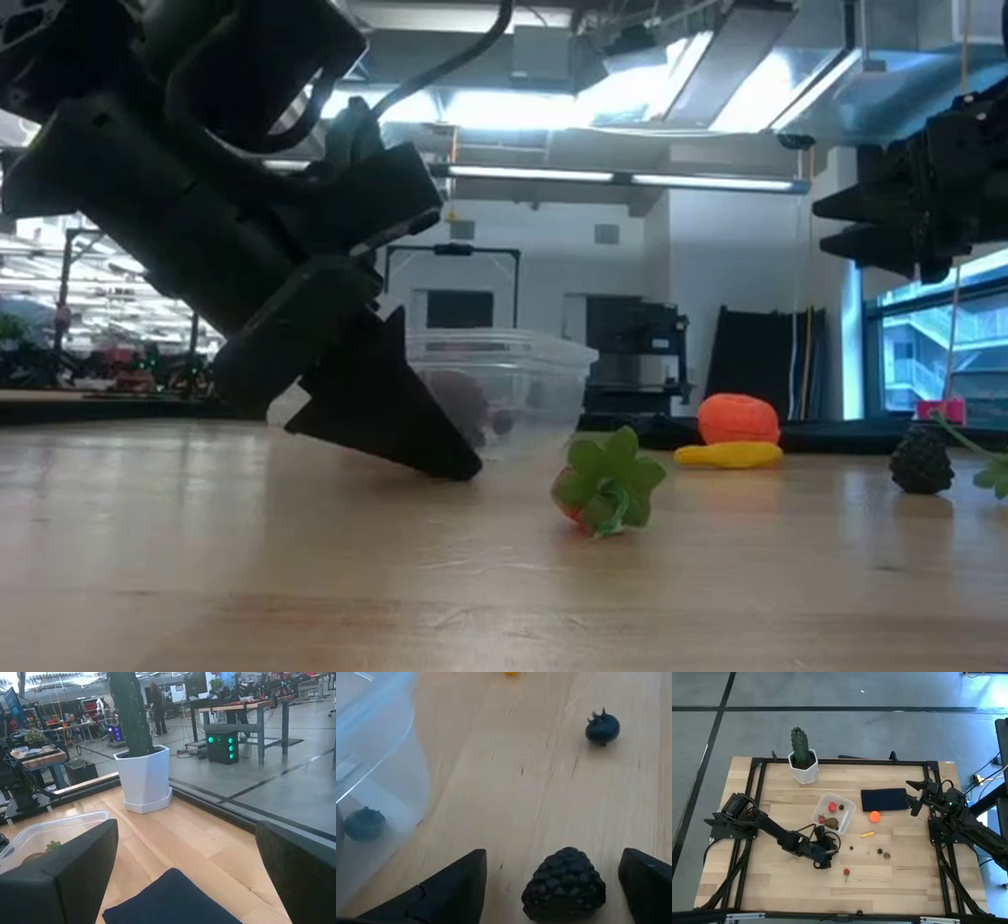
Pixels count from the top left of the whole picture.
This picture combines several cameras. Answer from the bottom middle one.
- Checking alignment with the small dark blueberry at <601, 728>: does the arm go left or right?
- I'd say right.
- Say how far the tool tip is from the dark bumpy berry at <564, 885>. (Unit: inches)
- Roughly 0.6 inches.
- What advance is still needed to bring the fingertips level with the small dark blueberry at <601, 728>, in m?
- 0.042 meters along the approach axis.
